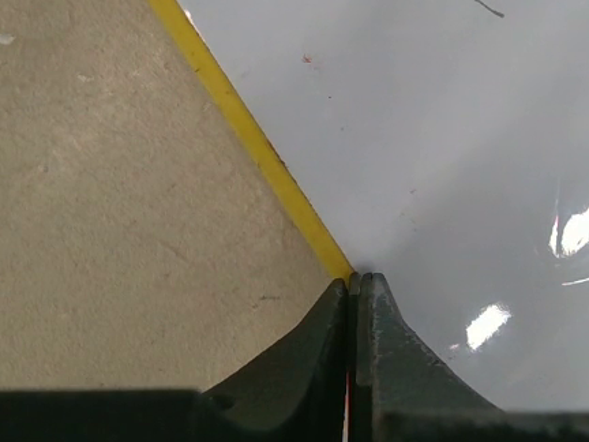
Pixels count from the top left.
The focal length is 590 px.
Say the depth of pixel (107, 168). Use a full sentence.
Along the camera's viewing axis, pixel (107, 168) is 15.7 cm out.
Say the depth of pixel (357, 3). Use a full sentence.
Along the camera's viewing axis, pixel (357, 3) is 13.6 cm out.
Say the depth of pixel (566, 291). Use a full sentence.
Along the camera's viewing axis, pixel (566, 291) is 14.6 cm out.
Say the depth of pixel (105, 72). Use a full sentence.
Along the camera's viewing axis, pixel (105, 72) is 15.1 cm out.
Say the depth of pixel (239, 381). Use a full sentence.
Along the camera's viewing axis, pixel (239, 381) is 8.6 cm out.
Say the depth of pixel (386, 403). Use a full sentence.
Along the camera's viewing axis, pixel (386, 403) is 7.3 cm out.
